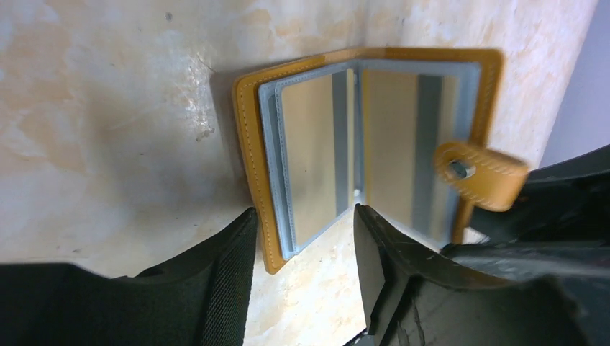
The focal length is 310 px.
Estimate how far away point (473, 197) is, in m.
0.127
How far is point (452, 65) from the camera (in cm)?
12.2
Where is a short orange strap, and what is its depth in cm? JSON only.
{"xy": [478, 181], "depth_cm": 12.3}
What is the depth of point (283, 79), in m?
0.133
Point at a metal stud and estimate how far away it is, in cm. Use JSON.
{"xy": [459, 171], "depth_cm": 12.7}
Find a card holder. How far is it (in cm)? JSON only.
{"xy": [375, 144], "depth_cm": 17.2}
